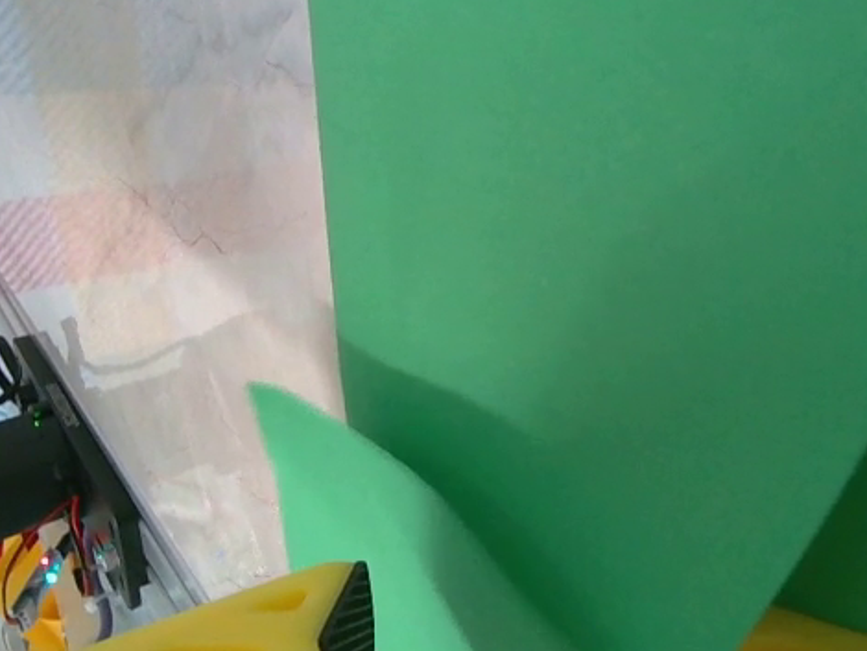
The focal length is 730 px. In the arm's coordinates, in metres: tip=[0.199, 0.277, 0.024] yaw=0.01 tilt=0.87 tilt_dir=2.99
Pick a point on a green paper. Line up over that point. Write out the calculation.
Green paper: at (668, 142)
Going straight down, the gripper lands at: (530, 569)
Offset right in the image ≈ 0.016 m
Offset up in the image ≈ 0.058 m
Image right, in the arm's axes = (cos(yaw), sin(yaw)) = (cos(0.01), sin(0.01)) = (1.000, 0.010)
Image up, in the arm's axes = (-sin(yaw), cos(yaw)) = (-0.010, 1.000)
Move = offset right × image right + offset up × image up = 0.016 × (1.000, 0.010) + 0.058 × (-0.010, 1.000) = (0.015, 0.058) m
Target = tip + move = (0.199, 0.277) + (0.015, 0.058) = (0.214, 0.335) m
Distance to move = √(0.015² + 0.058²) = 0.060 m
Lined up before moving (within 0.02 m)? 0.060 ≥ 0.02, so no
